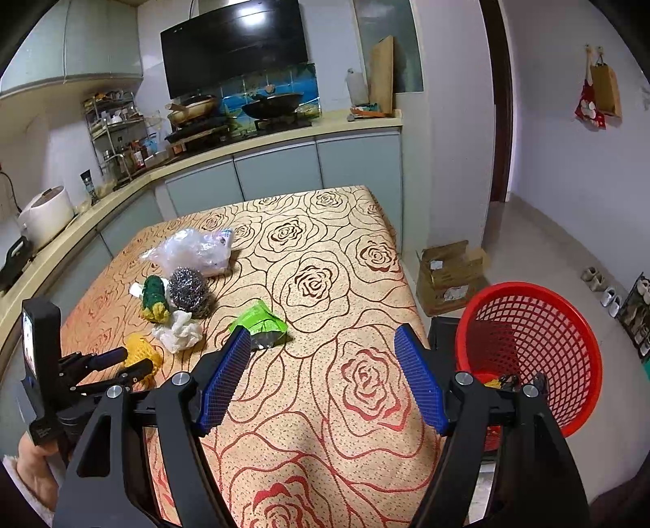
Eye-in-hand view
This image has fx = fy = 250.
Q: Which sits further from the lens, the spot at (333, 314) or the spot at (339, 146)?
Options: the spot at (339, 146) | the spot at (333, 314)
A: the spot at (339, 146)
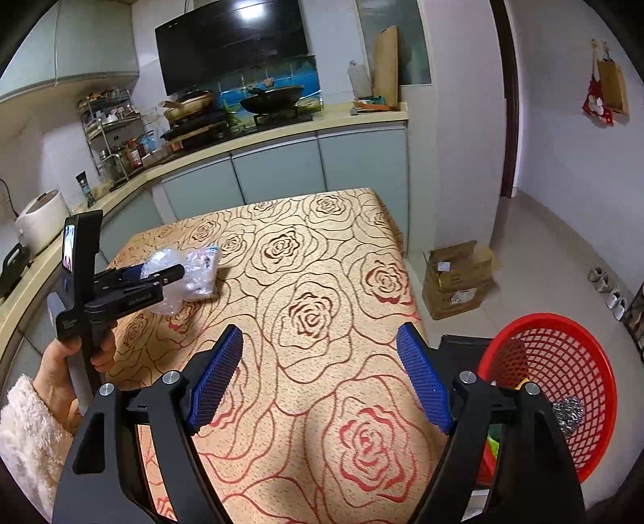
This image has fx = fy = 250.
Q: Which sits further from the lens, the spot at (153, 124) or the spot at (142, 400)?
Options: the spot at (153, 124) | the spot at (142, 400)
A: the spot at (153, 124)
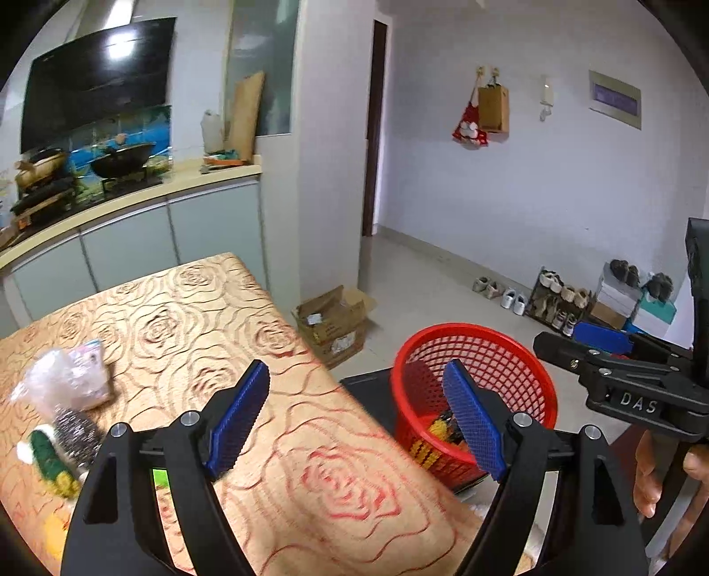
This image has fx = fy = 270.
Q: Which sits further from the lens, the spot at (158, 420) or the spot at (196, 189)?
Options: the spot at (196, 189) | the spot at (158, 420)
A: the spot at (196, 189)
